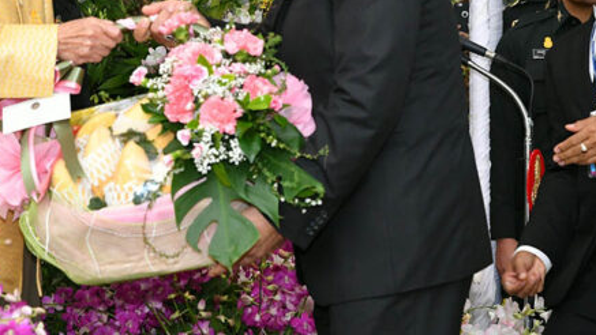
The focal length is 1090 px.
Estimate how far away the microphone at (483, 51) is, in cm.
246.5
